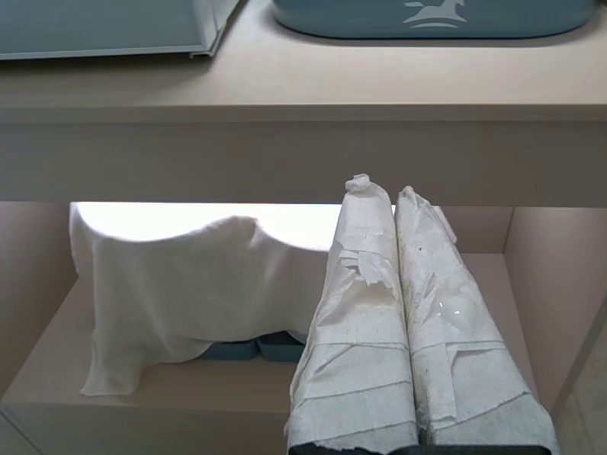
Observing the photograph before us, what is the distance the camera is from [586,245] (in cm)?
54.2

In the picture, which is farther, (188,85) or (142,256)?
(142,256)

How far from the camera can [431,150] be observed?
0.398 metres

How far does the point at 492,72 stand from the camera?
0.402 meters

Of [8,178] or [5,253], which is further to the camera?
[5,253]

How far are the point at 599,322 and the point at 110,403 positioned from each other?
27.22 inches

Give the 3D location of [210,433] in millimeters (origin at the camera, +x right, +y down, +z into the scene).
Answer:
(-146, 328, 792)

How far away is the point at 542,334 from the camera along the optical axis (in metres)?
0.680

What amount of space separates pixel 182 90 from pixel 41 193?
0.598 ft

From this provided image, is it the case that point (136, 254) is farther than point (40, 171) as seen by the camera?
Yes

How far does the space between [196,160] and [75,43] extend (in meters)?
0.140

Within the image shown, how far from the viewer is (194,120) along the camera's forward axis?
0.404 metres

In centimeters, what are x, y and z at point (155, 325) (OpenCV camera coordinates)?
(-21.5, 14.4, 74.5)

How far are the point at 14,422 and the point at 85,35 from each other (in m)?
0.691

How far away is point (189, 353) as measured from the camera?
30.83 inches

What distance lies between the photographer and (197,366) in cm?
79.9

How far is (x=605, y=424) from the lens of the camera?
1046 mm

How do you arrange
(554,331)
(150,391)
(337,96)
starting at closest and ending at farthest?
(337,96), (554,331), (150,391)

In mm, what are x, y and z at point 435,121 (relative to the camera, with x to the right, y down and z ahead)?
(103, -83, 378)

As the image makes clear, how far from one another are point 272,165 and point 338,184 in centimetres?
5.9

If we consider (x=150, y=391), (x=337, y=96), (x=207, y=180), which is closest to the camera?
(x=337, y=96)

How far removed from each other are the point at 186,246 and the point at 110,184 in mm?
219

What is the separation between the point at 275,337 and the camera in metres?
0.781
